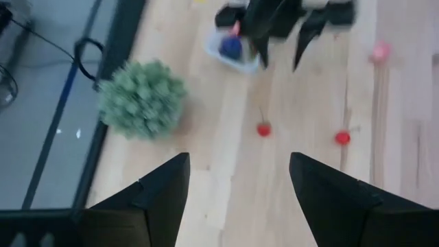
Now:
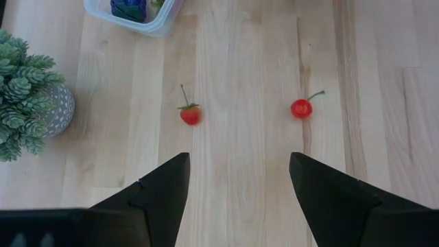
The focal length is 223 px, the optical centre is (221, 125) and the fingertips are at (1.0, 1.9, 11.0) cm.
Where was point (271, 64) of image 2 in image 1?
[325, 103]
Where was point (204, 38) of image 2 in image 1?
[279, 77]
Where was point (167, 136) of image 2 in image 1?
[244, 141]
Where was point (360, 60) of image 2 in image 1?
[389, 110]
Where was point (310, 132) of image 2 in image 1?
[346, 155]
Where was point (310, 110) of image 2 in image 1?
[348, 139]
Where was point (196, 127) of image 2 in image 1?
[266, 139]
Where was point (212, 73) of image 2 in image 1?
[282, 102]
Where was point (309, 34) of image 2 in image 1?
[353, 87]
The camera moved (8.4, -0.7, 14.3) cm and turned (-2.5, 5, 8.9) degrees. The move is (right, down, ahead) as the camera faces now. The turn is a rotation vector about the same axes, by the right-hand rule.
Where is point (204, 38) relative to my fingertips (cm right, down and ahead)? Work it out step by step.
Same point in image 1: (279, 77)
Lens distortion: small
With the camera's turn undone = (279, 77) rotated by (2.5, -5, -8.9) degrees = (250, 61)
Disparity in x = 250 - 204 = 46 px
Pixels from centre = 250 - 221 = 29 px
Depth = (focal length * move right - pixels from centre * move ahead) / disparity = (223 * 8.4 - 29 * 14.3) / 46 = (1873.2 - 414.7) / 46 = 1458.5 / 46 = 31.7 cm
Right of the camera = (x - centre x) * depth / focal length = (204 - 221) * 31.7 / 223 = -2.4 cm
Down from the camera = (y - centre y) * depth / focal length = (38 - 125) * 31.7 / 223 = -12.4 cm
Offset = (right, down, depth) - fingertips = (-2.4, -12.4, 31.7) - (1.0, 1.9, 11.0) = (-3.4, -14.3, 20.7) cm
Would the fingertips close on that exact spot? no
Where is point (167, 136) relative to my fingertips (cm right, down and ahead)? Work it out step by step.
Same point in image 1: (244, 141)
Lens distortion: small
With the camera's turn undone = (244, 141) rotated by (2.5, -5, -8.9) degrees = (226, 129)
Disparity in x = 226 - 167 = 59 px
Pixels from centre = 226 - 221 = 5 px
Depth = (focal length * move right - pixels from centre * move ahead) / disparity = (223 * 8.4 - 5 * 14.3) / 59 = (1873.2 - 71.5) / 59 = 1801.7 / 59 = 30.5 cm
Right of the camera = (x - centre x) * depth / focal length = (167 - 221) * 30.5 / 223 = -7.4 cm
Down from the camera = (y - centre y) * depth / focal length = (136 - 125) * 30.5 / 223 = 1.5 cm
Offset = (right, down, depth) - fingertips = (-7.4, 1.5, 30.5) - (1.0, 1.9, 11.0) = (-8.4, -0.4, 19.5) cm
Would the fingertips close on that exact spot? no
